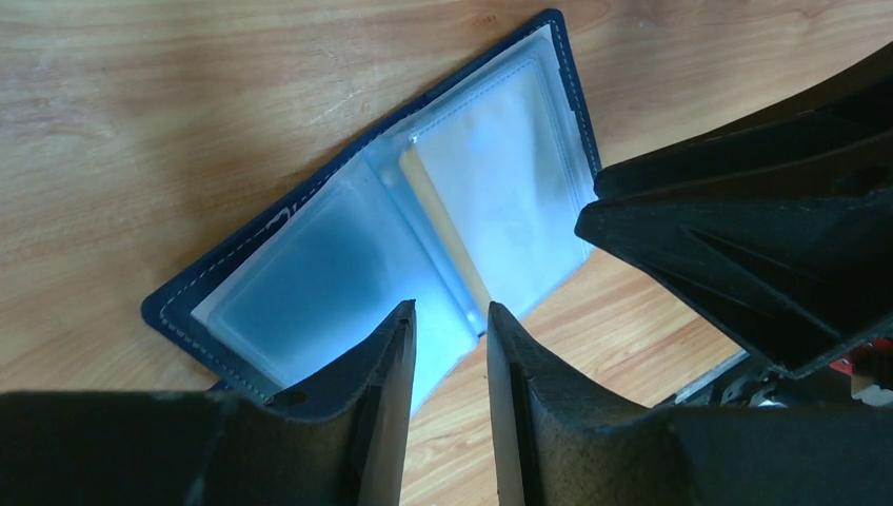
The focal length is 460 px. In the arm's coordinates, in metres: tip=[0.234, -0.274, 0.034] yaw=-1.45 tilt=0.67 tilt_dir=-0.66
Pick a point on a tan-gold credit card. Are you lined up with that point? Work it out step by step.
Tan-gold credit card: at (447, 238)
Where the gripper would land, going straight down: (423, 284)
Error right in the image ≈ 0.007 m
Error up in the image ≈ 0.018 m
Image right, in the arm's axes = (cos(yaw), sin(yaw)) = (cos(-1.45), sin(-1.45)) = (0.121, -0.993)
Image up, in the arm's axes = (-sin(yaw), cos(yaw)) = (0.993, 0.121)
Move = error right · image right + error up · image up = 0.007 · (0.121, -0.993) + 0.018 · (0.993, 0.121) = (0.019, -0.005) m
Goal = tip + move = (0.234, -0.274) + (0.019, -0.005) = (0.253, -0.279) m
Length of the move = √(0.019² + (-0.005)²) = 0.01965 m
Lined up (within 0.02 m)? 0.01965 < 0.02, so yes
